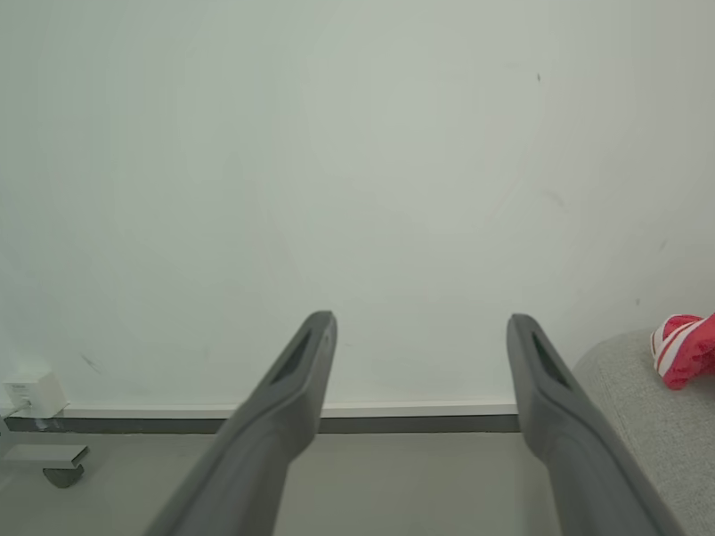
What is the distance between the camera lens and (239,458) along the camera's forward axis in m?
0.071

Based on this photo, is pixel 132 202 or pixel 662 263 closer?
pixel 662 263

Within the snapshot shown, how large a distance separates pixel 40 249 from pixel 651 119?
3.319 ft

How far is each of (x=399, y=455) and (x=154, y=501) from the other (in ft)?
1.364

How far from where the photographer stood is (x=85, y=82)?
2.365 ft

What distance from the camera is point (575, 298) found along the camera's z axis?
63.5 cm

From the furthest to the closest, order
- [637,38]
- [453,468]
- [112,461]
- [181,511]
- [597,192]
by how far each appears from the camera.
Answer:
[112,461], [453,468], [597,192], [637,38], [181,511]

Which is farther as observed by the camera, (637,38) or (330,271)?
(330,271)

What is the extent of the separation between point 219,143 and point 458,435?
63.8 centimetres

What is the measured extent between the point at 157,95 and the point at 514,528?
32.46 inches

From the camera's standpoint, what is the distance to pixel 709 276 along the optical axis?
0.567 meters

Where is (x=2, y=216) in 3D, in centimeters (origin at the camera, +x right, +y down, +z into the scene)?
(-61.7, -8.7, 85.1)

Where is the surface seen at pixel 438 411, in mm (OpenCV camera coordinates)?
(146, 262, 759)

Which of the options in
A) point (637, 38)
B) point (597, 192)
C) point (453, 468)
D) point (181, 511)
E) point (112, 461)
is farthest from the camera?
point (112, 461)

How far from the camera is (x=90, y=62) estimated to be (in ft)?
2.324

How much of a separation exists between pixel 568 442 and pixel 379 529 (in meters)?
0.674

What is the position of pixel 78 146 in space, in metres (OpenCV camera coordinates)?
(-0.434, -0.189, 0.762)

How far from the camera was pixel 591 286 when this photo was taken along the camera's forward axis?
62.1cm

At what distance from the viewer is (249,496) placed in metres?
0.066

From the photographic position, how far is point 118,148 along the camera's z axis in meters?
0.744

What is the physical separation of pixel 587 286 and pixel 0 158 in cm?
98.1

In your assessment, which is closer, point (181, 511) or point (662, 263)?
point (181, 511)

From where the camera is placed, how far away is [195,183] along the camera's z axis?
732 millimetres
